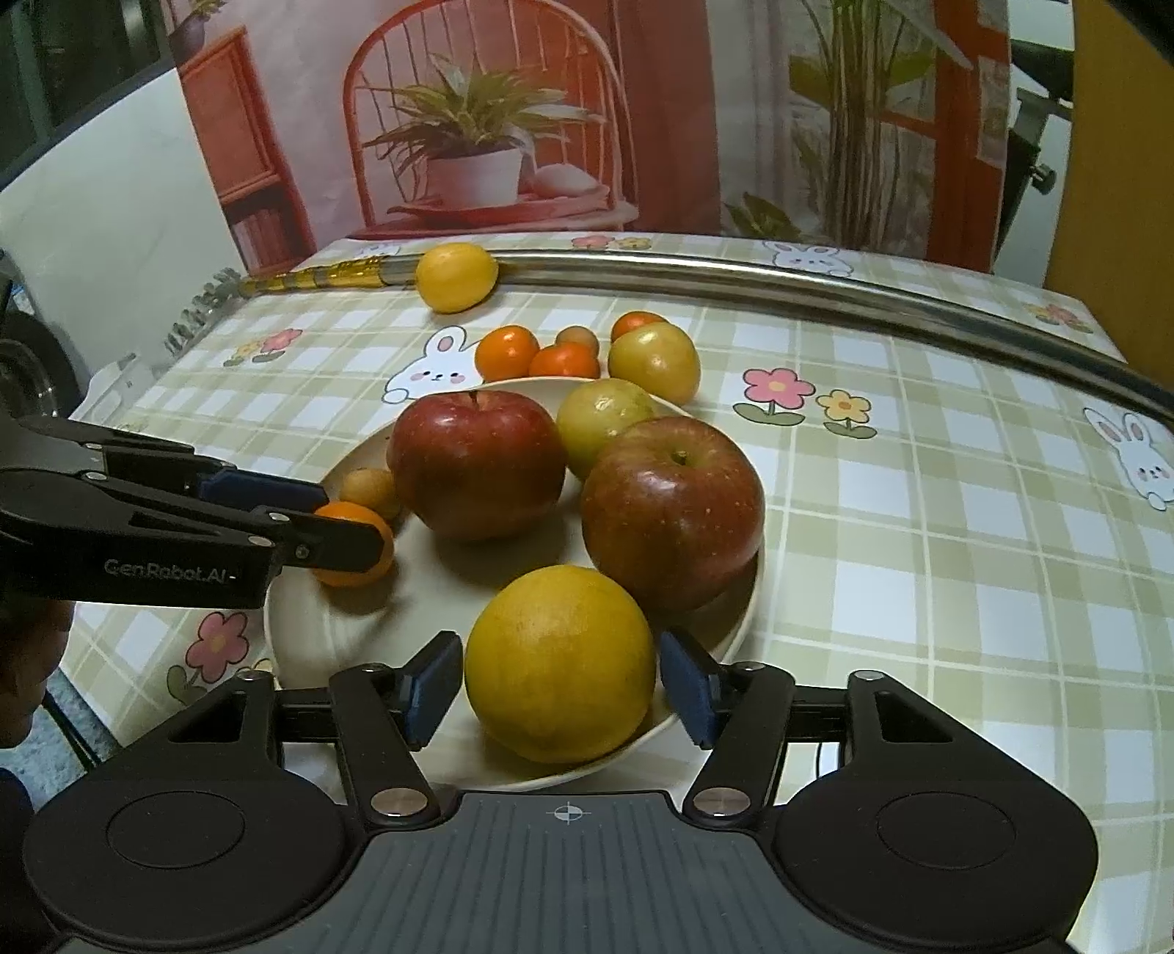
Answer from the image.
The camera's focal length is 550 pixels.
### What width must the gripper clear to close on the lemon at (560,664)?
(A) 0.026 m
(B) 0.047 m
(B)

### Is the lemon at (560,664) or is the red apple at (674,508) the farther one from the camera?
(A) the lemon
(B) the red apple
(B)

